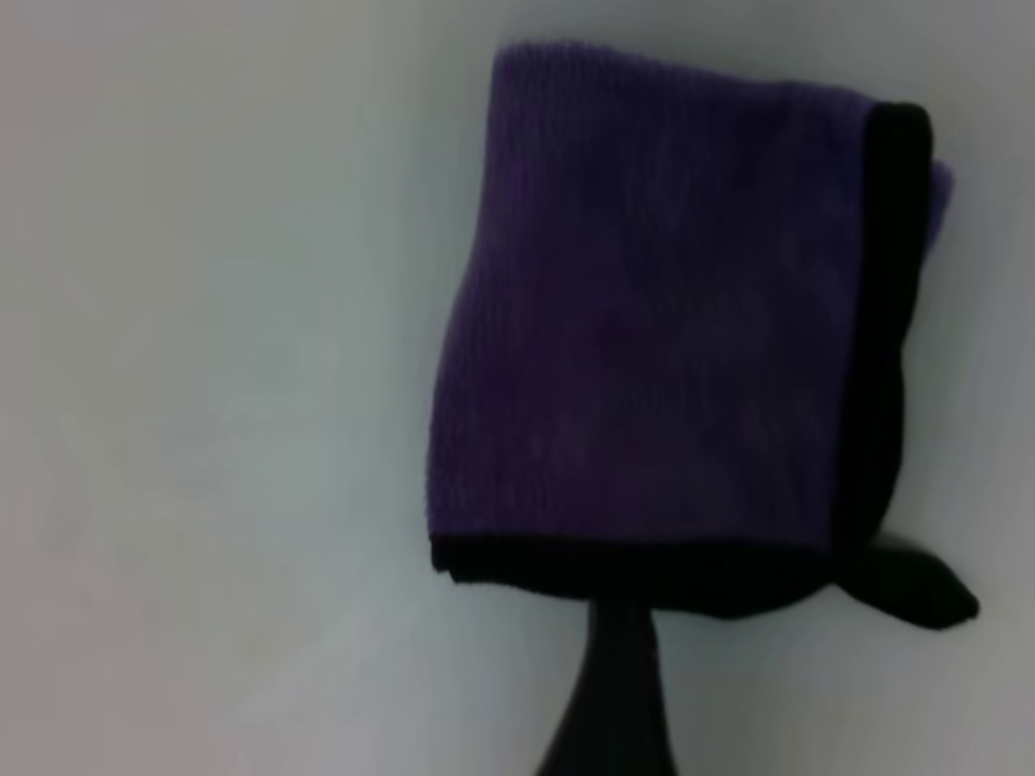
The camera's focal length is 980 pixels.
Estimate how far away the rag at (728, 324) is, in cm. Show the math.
Physical span ≈ 12.4 cm
Edges: (691, 609), (760, 82)
Span in pixels = √((760 − 691)² + (609 − 82)²) = 531 px
Depth = focal length × physical span ÷ span in pixels = 980 × 12.4 ÷ 531 = 22.9 cm
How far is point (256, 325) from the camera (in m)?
0.23
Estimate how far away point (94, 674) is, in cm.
23.9
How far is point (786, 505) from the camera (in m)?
0.23
